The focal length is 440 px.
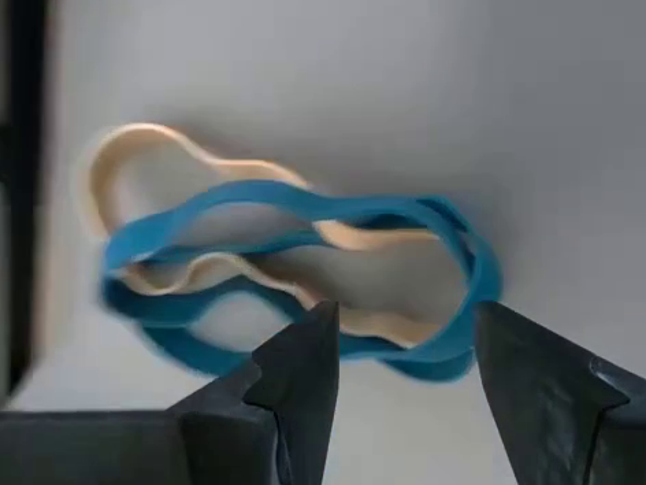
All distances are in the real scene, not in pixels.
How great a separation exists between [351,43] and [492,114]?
0.045 metres

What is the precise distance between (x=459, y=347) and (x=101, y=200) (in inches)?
5.50

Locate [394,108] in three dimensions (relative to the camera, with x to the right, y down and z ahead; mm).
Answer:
(22, -40, 132)

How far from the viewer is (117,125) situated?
6.56 inches

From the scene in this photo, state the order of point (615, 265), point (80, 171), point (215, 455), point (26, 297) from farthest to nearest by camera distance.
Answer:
point (26, 297) > point (80, 171) > point (615, 265) > point (215, 455)

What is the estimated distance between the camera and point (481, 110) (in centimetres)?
12.4

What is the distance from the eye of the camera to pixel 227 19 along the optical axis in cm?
13.7

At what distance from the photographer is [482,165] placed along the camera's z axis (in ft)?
0.427

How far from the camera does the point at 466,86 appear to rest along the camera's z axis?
12.2 centimetres

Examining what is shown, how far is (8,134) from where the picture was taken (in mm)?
168

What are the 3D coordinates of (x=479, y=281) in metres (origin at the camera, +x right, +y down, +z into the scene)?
(0.050, 0.012, 0.136)

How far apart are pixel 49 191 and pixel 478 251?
0.172 meters

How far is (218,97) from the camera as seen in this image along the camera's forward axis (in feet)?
0.488

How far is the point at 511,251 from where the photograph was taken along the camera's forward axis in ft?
0.456

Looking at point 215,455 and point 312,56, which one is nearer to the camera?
point 215,455

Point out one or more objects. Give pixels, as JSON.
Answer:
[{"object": "blue rubber band", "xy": [308, 274]}]

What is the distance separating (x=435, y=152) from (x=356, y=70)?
0.034 metres

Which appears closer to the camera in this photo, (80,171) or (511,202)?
(511,202)
